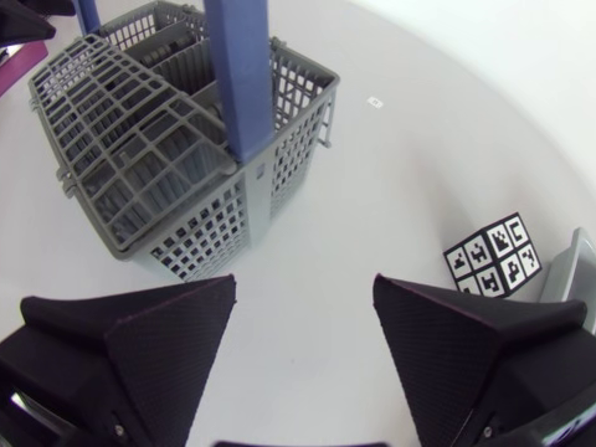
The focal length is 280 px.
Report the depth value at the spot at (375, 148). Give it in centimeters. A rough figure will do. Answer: Depth: 28 cm.
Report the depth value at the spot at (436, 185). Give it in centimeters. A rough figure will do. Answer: Depth: 27 cm.
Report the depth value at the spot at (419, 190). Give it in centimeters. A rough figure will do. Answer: Depth: 27 cm.
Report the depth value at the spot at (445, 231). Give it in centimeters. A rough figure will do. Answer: Depth: 25 cm.
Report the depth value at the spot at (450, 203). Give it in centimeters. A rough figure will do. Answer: Depth: 27 cm.
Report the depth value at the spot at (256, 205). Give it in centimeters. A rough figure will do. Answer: Depth: 16 cm.
